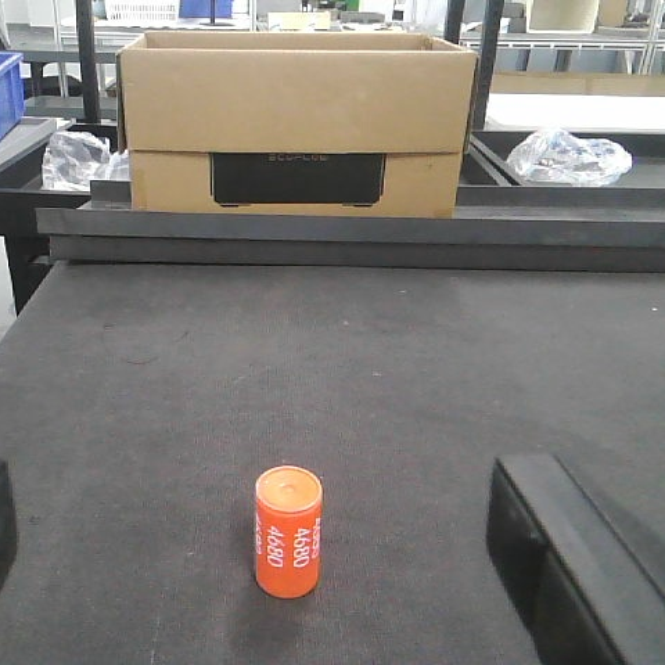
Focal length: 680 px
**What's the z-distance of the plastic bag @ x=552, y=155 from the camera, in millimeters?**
About 1652 millimeters.

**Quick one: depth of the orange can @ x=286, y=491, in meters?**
The depth is 0.458 meters.

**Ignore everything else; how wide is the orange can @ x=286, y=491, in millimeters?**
Roughly 44 millimeters.

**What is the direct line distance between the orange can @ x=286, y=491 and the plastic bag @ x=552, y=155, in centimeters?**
Around 146.9 centimeters.

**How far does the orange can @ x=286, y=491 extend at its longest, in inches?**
I'd say 3.5 inches.

